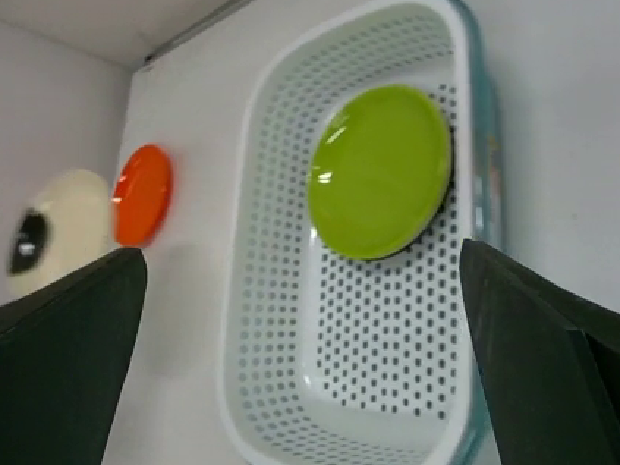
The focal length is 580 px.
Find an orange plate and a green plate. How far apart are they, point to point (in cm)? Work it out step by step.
Orange plate: pixel (145, 184), depth: about 83.4 cm
Green plate: pixel (383, 159), depth: about 48.7 cm
Offset in the image plane: about 30.6 cm
Depth offset = 83.4 - 48.7 = 34.7 cm
Total distance = sqrt(offset in the image plane^2 + depth offset^2) = sqrt(30.6^2 + 34.7^2) = 46.3 cm
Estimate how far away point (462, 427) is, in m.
0.315
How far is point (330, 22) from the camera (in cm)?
49.1
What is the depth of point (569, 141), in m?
0.407
